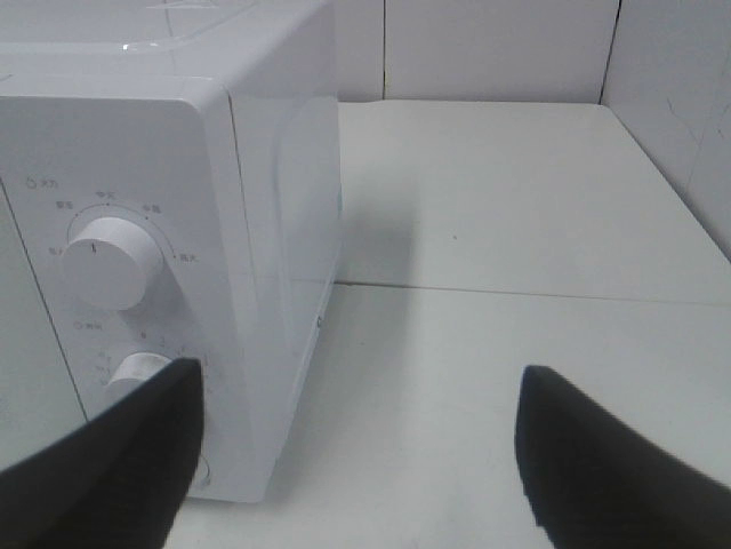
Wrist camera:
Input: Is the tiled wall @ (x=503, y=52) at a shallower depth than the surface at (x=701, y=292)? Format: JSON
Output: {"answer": false}
